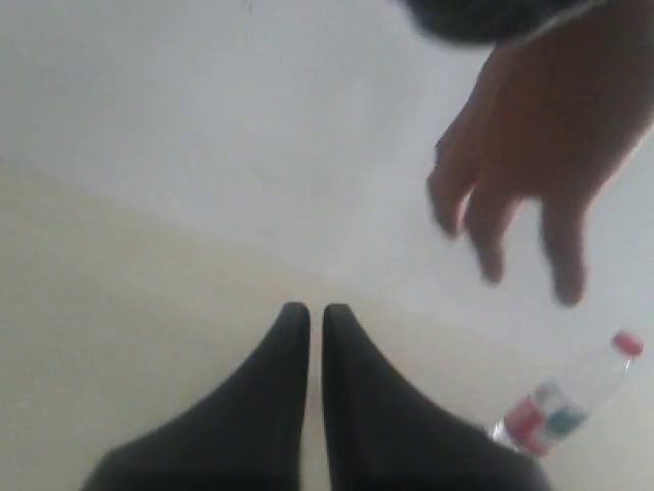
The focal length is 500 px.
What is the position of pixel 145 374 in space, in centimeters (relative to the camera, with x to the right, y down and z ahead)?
(-17.0, 14.4, 48.1)

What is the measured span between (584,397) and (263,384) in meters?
0.549

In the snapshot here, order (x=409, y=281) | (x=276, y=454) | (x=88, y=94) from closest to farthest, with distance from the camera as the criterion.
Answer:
(x=276, y=454), (x=88, y=94), (x=409, y=281)

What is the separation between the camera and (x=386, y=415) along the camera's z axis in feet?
0.224

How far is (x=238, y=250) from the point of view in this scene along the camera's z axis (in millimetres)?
719

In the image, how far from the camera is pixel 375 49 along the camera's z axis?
62.3 cm

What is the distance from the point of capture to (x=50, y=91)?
1.911 ft

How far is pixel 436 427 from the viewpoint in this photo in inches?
2.58

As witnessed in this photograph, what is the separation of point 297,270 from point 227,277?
10.3cm

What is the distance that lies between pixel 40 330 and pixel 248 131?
0.326 metres

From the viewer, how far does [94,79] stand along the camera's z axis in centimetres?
58.4

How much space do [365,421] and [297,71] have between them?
594 mm

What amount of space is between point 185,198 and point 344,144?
0.224 m

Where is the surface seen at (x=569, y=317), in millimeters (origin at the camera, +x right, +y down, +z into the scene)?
(404, 156, 837)

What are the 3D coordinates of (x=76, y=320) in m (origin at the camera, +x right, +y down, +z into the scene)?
(-0.242, 0.095, 0.494)

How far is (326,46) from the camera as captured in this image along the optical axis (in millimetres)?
612

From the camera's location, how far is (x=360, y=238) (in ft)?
2.431

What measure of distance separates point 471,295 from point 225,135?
0.462m

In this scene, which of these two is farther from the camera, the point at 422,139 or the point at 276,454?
the point at 422,139

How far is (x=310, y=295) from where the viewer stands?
765 millimetres

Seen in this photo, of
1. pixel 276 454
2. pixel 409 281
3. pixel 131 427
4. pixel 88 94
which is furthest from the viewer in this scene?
pixel 409 281

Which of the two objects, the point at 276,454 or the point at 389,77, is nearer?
the point at 276,454
